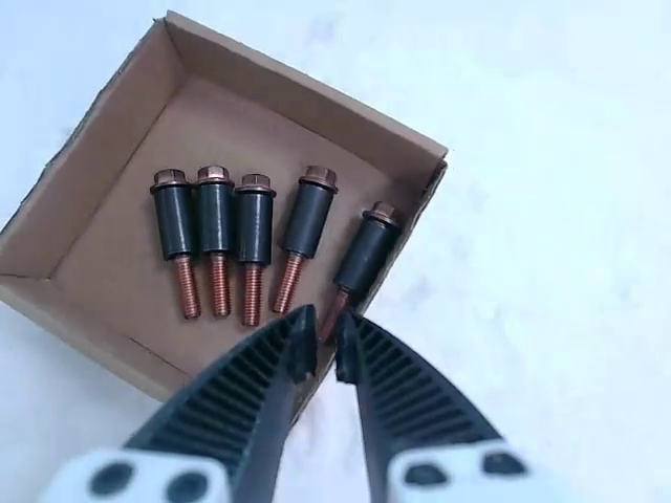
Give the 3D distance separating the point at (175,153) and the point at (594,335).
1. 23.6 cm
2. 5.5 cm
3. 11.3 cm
1
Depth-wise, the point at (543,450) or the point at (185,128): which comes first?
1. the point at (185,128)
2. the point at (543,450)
2
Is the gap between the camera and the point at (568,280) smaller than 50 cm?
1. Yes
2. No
1
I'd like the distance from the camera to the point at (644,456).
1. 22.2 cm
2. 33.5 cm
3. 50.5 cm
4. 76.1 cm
1
